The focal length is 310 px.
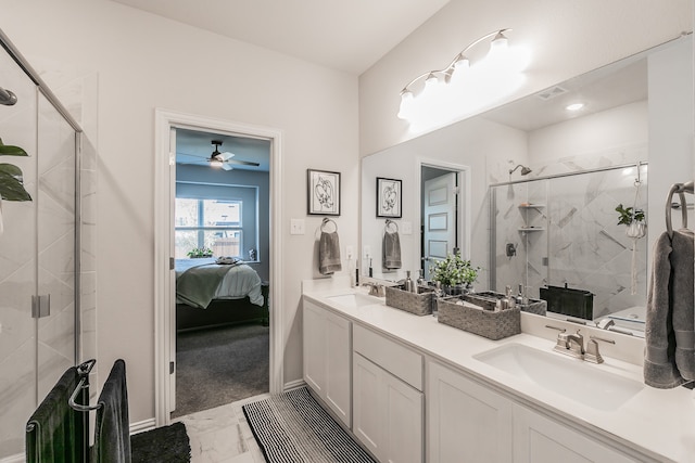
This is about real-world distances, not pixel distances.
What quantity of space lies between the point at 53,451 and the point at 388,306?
1.61m

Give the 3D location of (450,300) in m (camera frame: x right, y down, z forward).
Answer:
(0.55, 0.38, 1.66)

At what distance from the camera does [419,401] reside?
4.15ft

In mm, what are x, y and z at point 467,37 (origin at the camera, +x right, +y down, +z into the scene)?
(686, -1111, 1754)

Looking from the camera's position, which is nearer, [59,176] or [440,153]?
[59,176]

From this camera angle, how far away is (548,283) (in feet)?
4.61

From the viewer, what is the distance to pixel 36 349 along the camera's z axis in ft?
4.34

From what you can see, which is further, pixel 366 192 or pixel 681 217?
pixel 366 192

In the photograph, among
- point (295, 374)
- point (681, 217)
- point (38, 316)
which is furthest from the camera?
point (295, 374)

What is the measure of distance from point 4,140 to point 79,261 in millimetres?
848

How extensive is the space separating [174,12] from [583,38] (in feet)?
7.42

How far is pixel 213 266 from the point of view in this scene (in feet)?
13.2

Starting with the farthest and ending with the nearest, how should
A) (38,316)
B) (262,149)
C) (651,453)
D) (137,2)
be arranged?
(262,149) → (137,2) → (38,316) → (651,453)

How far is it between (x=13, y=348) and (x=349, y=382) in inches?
58.2

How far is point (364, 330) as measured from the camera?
1.64 metres

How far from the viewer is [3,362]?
113cm

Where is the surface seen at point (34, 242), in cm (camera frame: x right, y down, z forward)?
(-136, 5, 134)

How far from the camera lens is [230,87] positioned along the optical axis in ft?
7.23

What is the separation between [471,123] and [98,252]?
231 centimetres

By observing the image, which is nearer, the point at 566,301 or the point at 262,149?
the point at 566,301

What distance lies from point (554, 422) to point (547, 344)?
0.53 metres

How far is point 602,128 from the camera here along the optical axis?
1.23 m

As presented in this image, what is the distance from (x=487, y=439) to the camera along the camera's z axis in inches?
40.0
